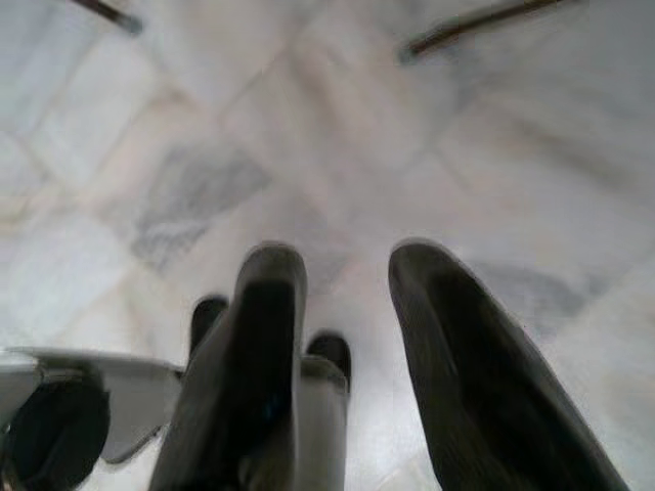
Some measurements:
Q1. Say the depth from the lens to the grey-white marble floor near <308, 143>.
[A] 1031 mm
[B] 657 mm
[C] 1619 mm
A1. B

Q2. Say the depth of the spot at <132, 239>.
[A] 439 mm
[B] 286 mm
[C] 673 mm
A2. C

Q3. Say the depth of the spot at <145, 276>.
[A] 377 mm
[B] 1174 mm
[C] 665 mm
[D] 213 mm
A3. C

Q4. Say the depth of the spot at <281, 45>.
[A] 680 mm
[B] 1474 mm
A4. A

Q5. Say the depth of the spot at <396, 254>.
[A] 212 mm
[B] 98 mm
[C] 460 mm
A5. B

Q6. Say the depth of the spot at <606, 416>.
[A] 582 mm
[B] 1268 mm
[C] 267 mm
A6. A

